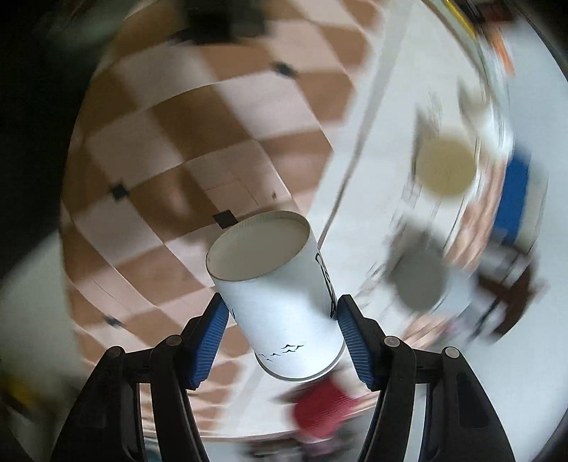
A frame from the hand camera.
### Of the white paper cup at (280,299) and the surface at (249,107), which sits deeper in the scene?
the surface at (249,107)

### What depth would a depth sensor at the camera report for the surface at (209,135)?
12.7 cm

### Please determine whether the surface at (306,253) is closer to the camera than the surface at (353,219). Yes or no?
yes

### How far into the scene is the surface at (289,332), counting from the camera?
9.6 cm

